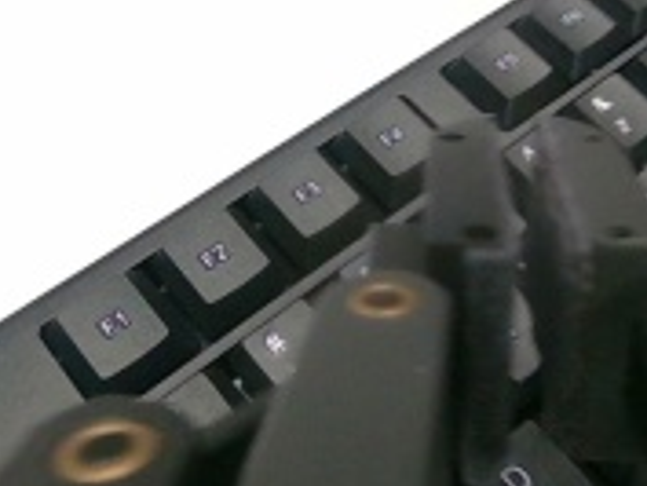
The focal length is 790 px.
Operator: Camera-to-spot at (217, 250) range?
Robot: The image puts the spot at (217, 250) at a depth of 13.3 cm.
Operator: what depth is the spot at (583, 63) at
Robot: The distance from the camera to the spot at (583, 63) is 15.0 cm.
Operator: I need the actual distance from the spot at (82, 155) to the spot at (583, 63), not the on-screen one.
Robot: The distance separating the spot at (82, 155) and the spot at (583, 63) is roughly 10.2 cm.
